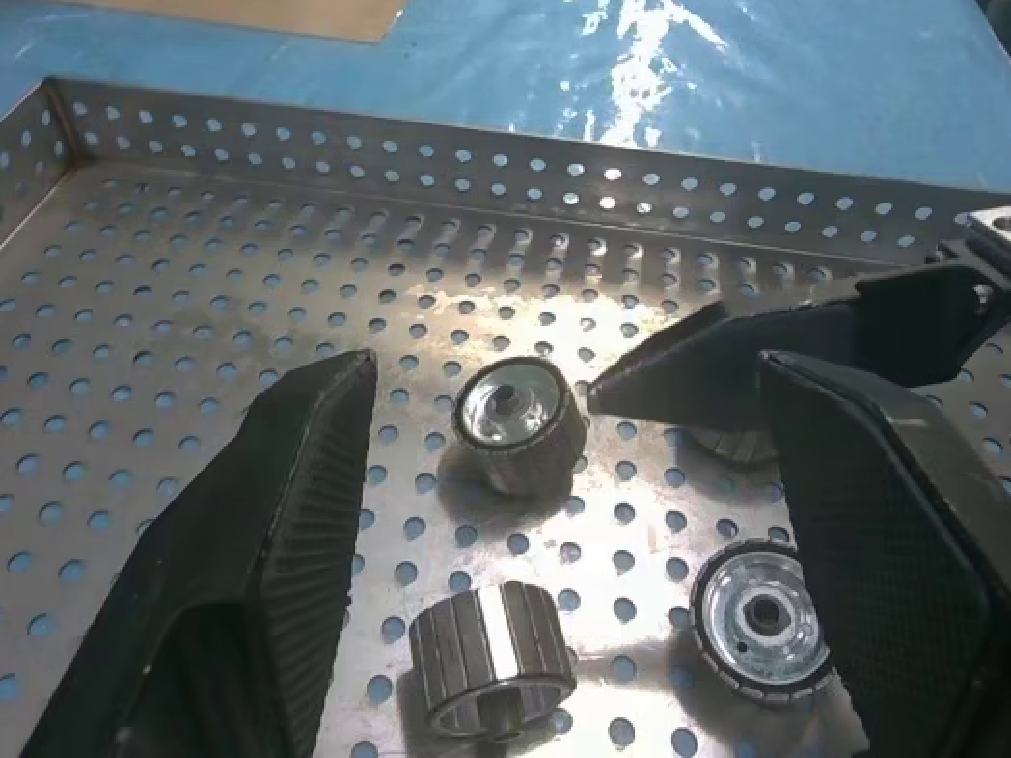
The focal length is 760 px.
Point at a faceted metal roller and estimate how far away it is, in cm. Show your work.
Position in the image: (492, 666)
Edges: (421, 680), (566, 646)
Size in pixels = sqrt((566 - 421)^2 + (680 - 646)^2) = 149 px
Physical size ≈ 3.2 cm
Depth = focal length * physical size / size in pixels = 760 * 3.2 / 149 = 16.3 cm
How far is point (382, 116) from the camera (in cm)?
29.4
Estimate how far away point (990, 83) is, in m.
0.407
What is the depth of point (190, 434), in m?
0.232
